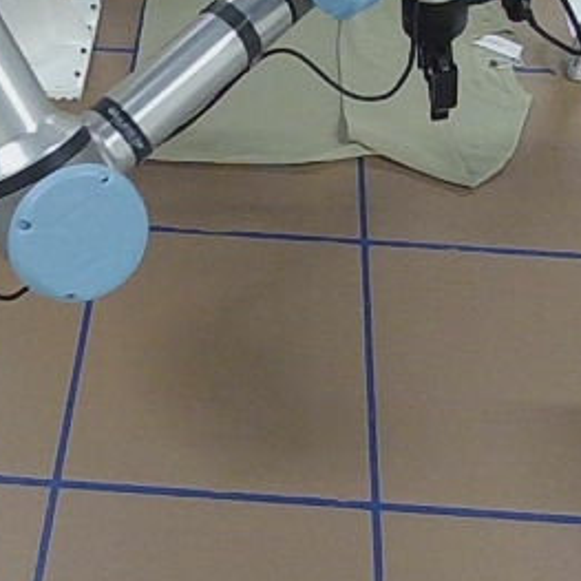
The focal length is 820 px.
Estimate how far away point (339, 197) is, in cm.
128.8
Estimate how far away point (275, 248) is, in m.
1.227
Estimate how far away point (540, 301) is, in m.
1.180
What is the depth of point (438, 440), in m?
1.056
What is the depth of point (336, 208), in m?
1.271
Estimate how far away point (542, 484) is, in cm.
102.1
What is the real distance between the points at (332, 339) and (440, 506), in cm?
26.2
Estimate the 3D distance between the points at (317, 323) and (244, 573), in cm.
35.7
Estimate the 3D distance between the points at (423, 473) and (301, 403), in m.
0.176
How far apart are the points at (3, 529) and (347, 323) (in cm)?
53.0
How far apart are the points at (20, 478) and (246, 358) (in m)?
0.332
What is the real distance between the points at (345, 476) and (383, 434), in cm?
7.7
